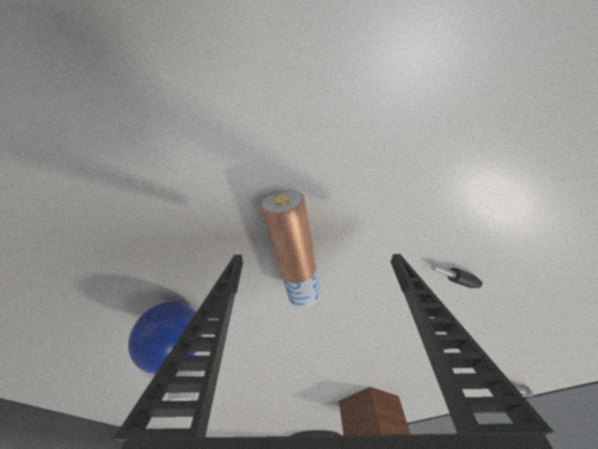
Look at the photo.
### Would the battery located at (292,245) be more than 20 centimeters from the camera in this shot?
No

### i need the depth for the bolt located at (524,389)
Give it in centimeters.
About 27.8 centimeters.

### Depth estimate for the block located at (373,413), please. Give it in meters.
About 0.257 meters.

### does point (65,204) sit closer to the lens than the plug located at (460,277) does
Yes

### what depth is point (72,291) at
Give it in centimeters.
Estimated at 16.2 centimeters.

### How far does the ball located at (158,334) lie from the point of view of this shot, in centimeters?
It's about 14.0 centimeters away.

